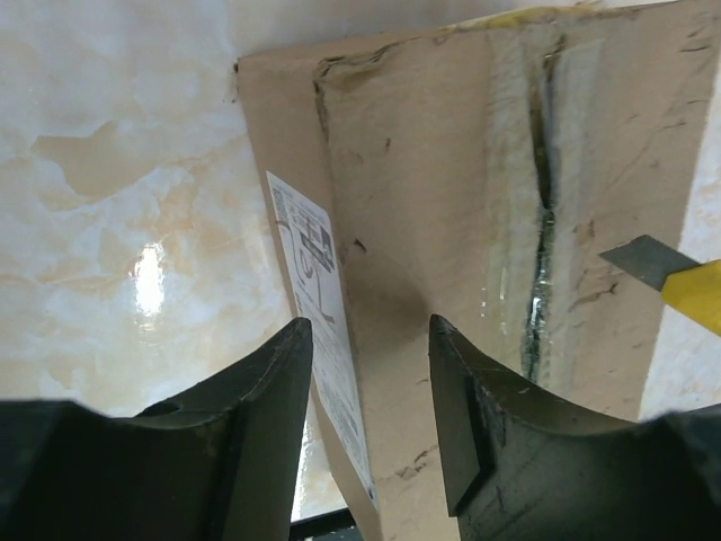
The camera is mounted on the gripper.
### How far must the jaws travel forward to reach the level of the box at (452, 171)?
26 millimeters

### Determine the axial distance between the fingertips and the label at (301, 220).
30 millimeters

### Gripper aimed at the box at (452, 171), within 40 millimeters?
No

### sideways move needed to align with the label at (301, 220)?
Left: 24 millimeters

